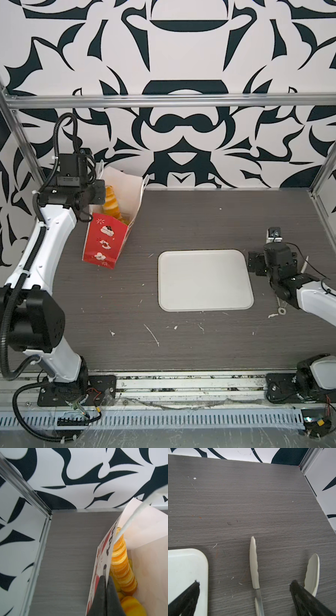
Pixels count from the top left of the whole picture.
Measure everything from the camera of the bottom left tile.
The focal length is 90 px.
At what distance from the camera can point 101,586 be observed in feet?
0.25

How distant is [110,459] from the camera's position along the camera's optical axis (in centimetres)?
27.7

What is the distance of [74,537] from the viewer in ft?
1.43

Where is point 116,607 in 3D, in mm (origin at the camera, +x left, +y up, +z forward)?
(-21, -46, 59)

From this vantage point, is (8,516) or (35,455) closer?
(35,455)

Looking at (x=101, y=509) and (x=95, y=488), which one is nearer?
(x=95, y=488)

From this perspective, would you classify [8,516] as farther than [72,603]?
Yes

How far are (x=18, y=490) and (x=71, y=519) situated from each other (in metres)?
0.22

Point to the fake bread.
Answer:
[121,564]

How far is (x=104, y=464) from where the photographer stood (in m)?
0.29

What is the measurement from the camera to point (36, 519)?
50.9cm

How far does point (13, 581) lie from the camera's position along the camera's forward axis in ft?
1.35

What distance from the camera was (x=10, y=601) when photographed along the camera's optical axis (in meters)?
0.40

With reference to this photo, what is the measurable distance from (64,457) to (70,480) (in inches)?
2.98

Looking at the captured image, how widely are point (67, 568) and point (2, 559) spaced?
20.3cm

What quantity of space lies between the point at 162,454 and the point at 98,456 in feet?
0.64

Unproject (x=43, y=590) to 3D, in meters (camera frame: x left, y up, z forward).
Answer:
(0.138, -0.195, 0.387)

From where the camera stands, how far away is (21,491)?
42.3 centimetres
